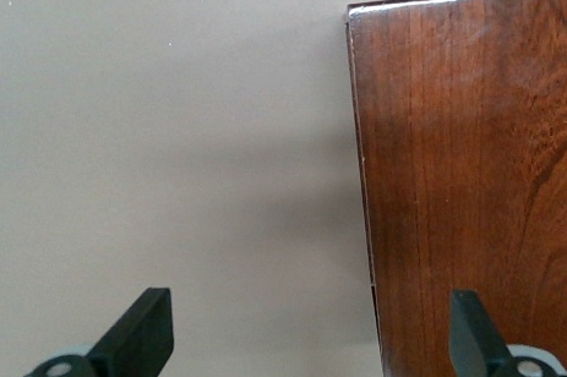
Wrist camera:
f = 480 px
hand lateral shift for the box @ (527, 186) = 157 millimetres right
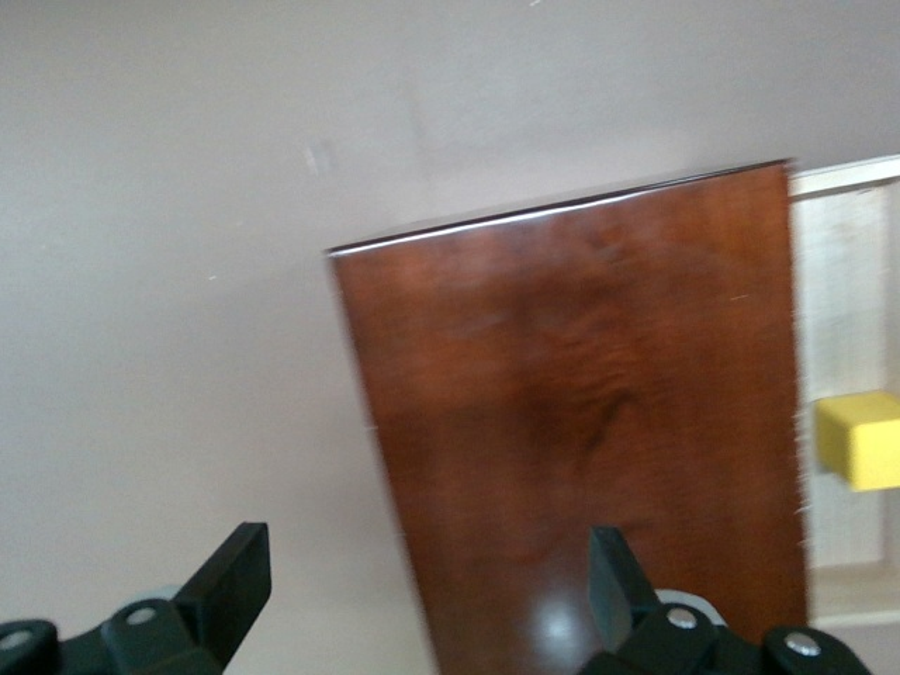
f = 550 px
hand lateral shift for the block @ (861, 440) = 283 millimetres right
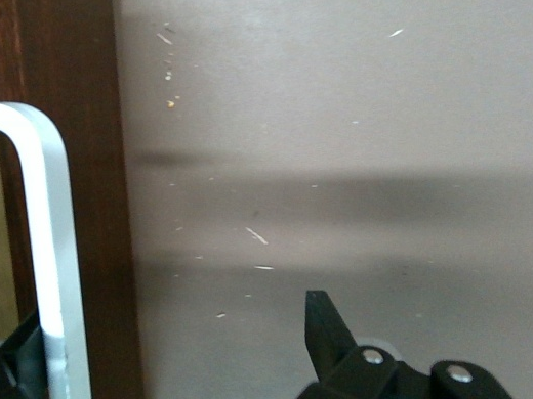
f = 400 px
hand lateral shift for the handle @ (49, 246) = 39 millimetres left
